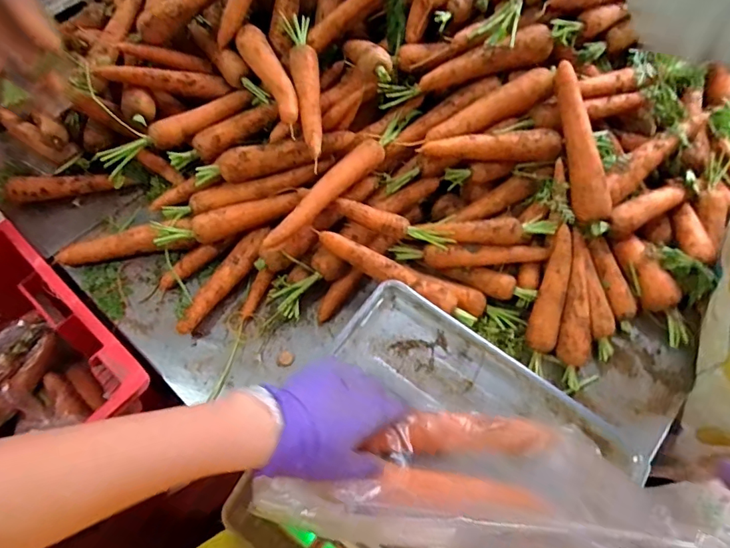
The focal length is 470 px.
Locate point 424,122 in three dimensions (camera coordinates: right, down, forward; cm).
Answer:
(8.3, -21.3, 65.7)

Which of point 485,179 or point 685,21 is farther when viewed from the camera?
point 485,179

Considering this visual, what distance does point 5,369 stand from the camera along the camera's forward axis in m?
0.80

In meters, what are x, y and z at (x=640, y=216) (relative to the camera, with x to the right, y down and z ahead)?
(0.379, -0.079, 0.645)

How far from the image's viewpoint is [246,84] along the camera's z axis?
0.71 metres

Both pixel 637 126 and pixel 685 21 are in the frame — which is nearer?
pixel 685 21

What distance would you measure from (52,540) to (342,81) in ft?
2.08

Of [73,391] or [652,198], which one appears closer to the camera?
[652,198]

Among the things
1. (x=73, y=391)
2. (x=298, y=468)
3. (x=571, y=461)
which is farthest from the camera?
(x=73, y=391)

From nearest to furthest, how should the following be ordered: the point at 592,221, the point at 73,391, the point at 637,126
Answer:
the point at 592,221 < the point at 637,126 < the point at 73,391

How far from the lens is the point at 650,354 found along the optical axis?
25.56 inches

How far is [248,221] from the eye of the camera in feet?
2.16

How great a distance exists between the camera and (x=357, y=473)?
381 mm

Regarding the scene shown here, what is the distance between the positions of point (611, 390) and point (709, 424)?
0.12m

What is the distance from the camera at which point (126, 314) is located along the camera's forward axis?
0.65 meters

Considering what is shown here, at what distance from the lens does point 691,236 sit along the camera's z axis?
660mm

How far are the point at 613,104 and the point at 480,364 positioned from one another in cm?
42.9

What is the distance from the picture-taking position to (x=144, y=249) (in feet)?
2.21

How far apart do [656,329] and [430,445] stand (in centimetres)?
43.2

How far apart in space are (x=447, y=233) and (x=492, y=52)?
255 mm

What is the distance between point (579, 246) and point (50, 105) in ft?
2.35

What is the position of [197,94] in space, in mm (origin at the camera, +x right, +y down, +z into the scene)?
(-260, -279, 729)

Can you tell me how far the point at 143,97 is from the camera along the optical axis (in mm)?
698
